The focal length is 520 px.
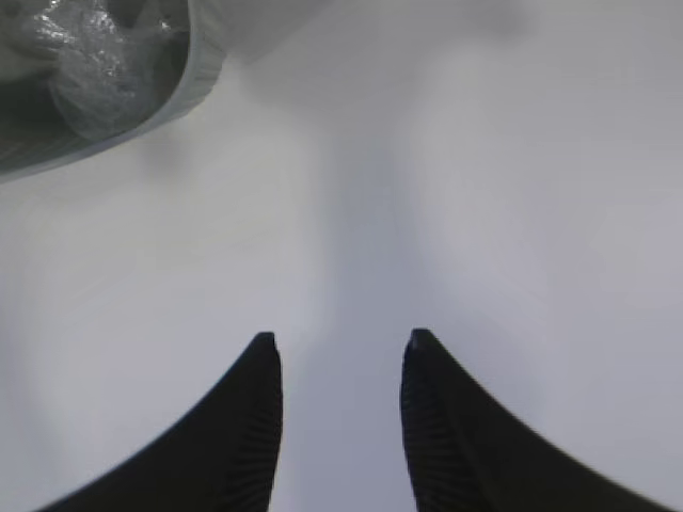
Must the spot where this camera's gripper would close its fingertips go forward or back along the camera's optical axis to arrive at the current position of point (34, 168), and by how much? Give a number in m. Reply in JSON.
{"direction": "forward", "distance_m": 0.056}

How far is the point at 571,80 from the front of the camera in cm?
24.9

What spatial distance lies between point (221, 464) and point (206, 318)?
218mm

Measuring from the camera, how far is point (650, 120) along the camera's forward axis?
0.252 meters

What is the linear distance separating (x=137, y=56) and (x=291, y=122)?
0.076 metres

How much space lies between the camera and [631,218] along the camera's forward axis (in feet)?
0.866

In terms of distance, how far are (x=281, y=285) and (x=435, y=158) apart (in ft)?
0.336

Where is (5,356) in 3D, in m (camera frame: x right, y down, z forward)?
(-0.182, 0.065, 0.284)

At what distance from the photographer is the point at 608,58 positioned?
24.6 centimetres

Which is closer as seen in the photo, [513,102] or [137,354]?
[513,102]

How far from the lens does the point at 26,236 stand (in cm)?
26.9

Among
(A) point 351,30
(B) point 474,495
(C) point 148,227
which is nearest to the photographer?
(B) point 474,495

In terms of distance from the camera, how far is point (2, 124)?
0.254 metres

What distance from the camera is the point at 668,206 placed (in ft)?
0.861

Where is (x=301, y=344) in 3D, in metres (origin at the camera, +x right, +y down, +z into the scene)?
(-0.023, 0.058, 0.281)

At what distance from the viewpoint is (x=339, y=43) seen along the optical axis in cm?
24.6

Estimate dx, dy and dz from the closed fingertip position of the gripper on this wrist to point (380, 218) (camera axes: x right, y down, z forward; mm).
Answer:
(20, -34, 144)

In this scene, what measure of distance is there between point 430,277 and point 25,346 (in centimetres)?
21.9

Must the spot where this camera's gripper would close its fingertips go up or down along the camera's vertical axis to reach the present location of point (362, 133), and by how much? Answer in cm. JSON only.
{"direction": "up", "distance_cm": 7.5}

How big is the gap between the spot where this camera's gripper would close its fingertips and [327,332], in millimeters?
161

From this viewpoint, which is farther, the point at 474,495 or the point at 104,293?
the point at 104,293

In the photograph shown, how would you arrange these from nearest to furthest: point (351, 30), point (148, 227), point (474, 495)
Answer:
1. point (474, 495)
2. point (351, 30)
3. point (148, 227)

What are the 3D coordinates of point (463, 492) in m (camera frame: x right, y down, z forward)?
(0.017, 0.036, 0.074)

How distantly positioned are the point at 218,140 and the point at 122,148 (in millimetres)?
48

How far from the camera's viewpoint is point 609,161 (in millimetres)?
257

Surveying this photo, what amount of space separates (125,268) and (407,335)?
15.2 cm
